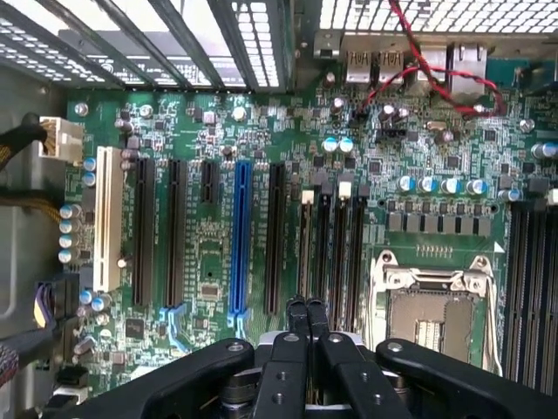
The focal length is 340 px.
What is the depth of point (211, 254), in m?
0.212
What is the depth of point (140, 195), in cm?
20.4
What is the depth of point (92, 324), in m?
0.218
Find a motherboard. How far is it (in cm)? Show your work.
Position in the image: (215, 205)
Edge pixels: (60, 239), (509, 215)
Size in pixels = sqrt((509 - 60)^2 + (239 - 215)^2) = 450 px
Actual size ≈ 27.0 cm
Distance = focal length * actual size / size in pixels = 340 * 27.0 / 450 = 20.4 cm
